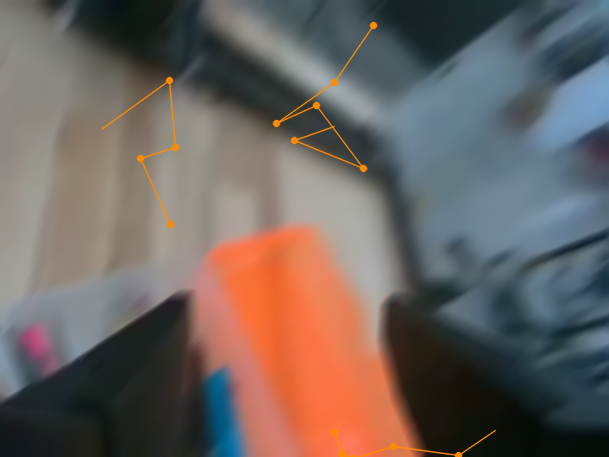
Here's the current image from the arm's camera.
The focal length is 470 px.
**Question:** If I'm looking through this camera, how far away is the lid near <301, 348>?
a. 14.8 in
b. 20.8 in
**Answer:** a

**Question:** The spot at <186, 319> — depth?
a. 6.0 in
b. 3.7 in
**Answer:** b

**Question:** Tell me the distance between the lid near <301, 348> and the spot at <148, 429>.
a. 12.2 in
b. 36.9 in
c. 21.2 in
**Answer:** a

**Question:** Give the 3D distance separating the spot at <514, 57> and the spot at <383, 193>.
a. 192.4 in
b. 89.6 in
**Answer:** a

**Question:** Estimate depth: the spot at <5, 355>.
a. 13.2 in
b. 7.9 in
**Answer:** b

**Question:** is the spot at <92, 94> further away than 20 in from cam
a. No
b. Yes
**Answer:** a

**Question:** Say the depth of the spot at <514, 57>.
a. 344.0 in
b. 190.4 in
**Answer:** b

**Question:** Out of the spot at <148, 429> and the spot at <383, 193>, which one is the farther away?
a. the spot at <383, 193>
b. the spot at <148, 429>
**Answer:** a

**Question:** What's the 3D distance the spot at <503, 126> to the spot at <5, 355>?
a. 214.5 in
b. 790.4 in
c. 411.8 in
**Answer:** a

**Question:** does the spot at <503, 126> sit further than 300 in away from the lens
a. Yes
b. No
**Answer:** b

